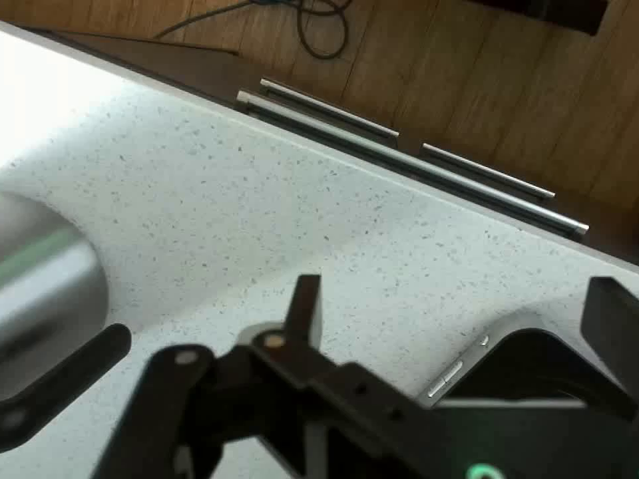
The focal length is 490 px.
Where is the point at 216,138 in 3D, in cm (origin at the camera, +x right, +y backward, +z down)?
(-7.4, -36.1, -7.3)

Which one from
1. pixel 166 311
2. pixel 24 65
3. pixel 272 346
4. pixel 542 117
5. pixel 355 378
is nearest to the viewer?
pixel 355 378

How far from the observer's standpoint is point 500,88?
1.178 m

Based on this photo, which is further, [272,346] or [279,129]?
[279,129]

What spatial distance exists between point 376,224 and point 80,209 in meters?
0.228

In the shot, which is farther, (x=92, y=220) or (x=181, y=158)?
(x=92, y=220)

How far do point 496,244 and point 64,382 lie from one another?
300 millimetres

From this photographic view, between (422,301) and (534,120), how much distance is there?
994 millimetres

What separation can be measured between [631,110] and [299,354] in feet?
4.428

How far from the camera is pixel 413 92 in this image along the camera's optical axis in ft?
3.952

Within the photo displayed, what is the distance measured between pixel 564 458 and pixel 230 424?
0.072 m

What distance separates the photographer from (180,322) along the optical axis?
0.415 metres

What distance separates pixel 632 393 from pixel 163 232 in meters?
0.337

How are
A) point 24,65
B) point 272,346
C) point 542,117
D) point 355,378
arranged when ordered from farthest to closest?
point 542,117 → point 24,65 → point 272,346 → point 355,378

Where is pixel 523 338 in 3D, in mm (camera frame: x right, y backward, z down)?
(153, -355, 74)

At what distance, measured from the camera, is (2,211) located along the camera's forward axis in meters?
0.358

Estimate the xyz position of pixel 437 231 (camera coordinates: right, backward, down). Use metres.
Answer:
(0.089, -0.363, -0.006)

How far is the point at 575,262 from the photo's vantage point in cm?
35.8

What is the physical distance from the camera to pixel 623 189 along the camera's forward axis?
122.0 cm

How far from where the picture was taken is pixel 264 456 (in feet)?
1.475

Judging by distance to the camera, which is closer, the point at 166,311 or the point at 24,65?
the point at 24,65

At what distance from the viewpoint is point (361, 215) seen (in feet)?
1.202

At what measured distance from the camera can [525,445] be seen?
83mm
